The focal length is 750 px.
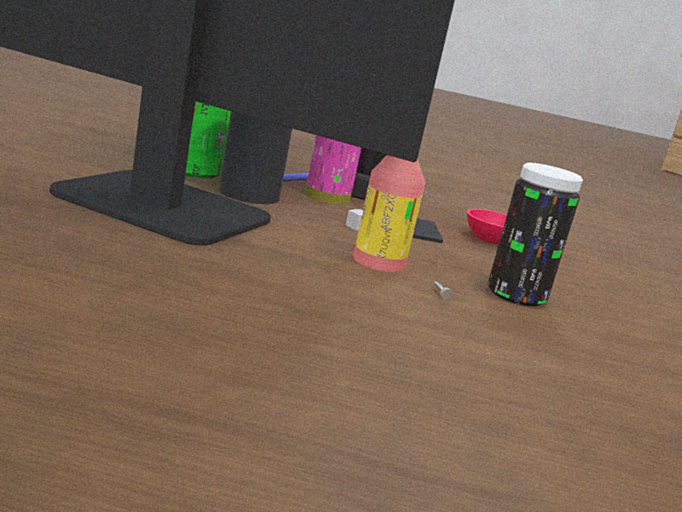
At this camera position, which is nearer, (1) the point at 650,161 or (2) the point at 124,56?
(2) the point at 124,56

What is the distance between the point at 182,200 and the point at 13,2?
0.319m

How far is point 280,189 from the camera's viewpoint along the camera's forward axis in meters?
1.019

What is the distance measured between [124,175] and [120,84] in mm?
840

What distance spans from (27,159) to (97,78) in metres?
0.806

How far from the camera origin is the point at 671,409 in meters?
0.646

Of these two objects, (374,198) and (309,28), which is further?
(374,198)

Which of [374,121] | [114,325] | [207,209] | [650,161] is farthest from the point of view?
[650,161]

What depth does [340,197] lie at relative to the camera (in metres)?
1.077

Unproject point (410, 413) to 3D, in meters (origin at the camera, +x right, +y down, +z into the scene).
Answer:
(0.051, 0.114, 0.547)

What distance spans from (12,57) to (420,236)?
1245 millimetres

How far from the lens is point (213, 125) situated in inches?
40.87

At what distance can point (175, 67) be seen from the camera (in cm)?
81.4

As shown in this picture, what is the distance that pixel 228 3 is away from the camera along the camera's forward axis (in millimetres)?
802

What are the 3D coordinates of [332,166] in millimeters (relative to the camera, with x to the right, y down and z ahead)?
(-11, -125, 1058)

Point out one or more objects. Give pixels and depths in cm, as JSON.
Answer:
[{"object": "bowl", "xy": [485, 228], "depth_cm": 102.2}, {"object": "bottle", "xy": [390, 214], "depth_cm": 81.8}, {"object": "monitor", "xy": [242, 69], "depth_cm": 81.1}, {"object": "mug", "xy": [254, 160], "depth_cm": 97.3}]

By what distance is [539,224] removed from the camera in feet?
2.589

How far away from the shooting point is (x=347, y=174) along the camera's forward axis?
1069mm
